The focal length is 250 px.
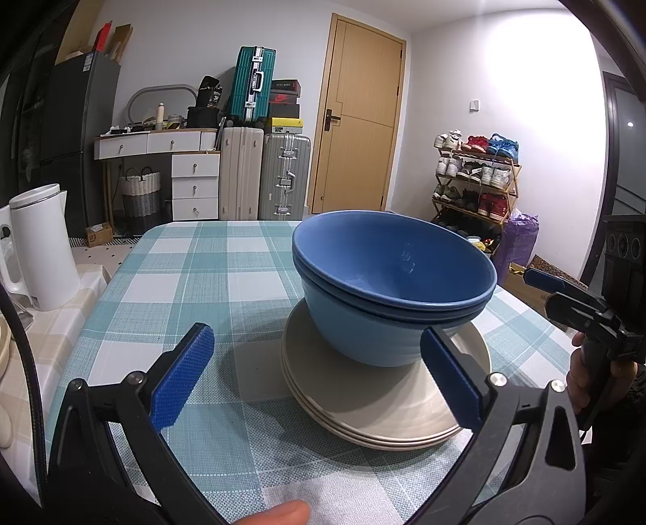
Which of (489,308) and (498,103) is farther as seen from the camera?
(498,103)

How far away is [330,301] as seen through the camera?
13.8cm

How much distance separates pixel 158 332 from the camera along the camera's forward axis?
21.0 centimetres

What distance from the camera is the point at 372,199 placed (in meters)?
2.73

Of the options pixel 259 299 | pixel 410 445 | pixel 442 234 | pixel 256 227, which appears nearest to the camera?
pixel 410 445

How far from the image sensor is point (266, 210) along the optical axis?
1.82 metres

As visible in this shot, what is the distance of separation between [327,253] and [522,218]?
1.57 m

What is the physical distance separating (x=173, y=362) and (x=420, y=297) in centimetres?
21.7

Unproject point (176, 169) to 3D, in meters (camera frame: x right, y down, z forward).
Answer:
(-0.964, -0.586, 1.454)

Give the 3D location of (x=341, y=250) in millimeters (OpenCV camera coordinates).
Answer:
(26, -2, 242)

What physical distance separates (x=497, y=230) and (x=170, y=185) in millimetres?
2458

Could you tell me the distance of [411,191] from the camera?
246.8 cm

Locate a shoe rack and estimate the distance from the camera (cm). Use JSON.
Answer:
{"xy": [477, 181], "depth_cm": 137.8}

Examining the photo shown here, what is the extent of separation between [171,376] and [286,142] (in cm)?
179.5

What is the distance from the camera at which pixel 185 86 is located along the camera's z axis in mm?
1526

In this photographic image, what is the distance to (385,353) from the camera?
0.474ft

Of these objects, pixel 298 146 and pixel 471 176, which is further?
pixel 298 146

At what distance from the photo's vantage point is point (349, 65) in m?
1.97

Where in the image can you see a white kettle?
(40, 250)
